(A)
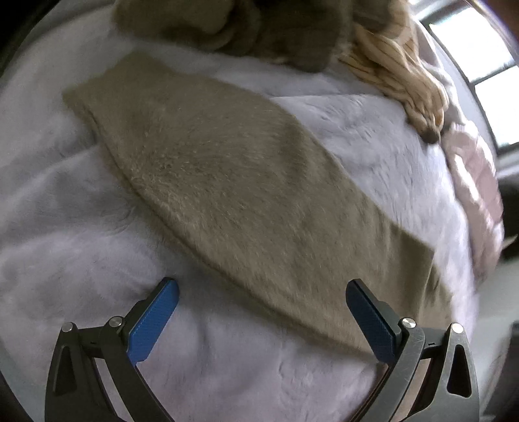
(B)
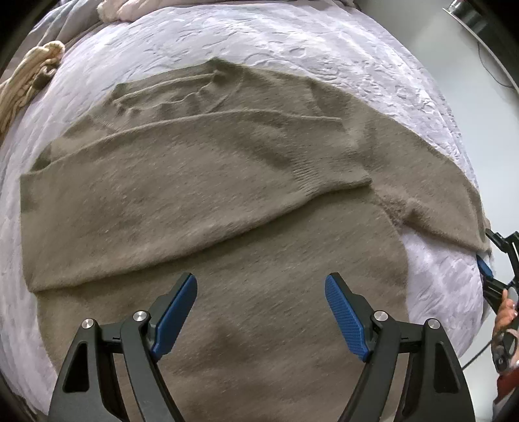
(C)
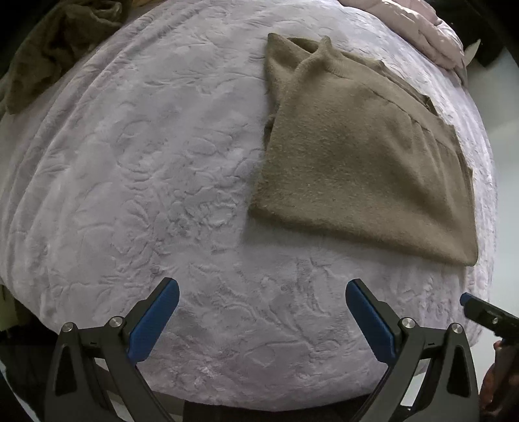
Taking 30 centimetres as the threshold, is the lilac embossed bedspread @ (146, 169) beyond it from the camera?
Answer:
No.
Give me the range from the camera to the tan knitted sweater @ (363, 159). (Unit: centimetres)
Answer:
16.5 centimetres.
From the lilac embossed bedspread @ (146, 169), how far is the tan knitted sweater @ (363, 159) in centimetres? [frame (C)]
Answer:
19.4 centimetres.
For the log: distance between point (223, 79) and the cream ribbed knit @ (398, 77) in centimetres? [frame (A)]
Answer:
33.1 centimetres.
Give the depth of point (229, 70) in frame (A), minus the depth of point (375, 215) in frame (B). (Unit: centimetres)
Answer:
-3.7 centimetres.
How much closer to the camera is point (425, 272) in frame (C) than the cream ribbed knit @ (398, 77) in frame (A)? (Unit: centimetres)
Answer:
5.7 centimetres.
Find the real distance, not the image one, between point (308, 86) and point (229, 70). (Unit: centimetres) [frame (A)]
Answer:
7.1 centimetres.
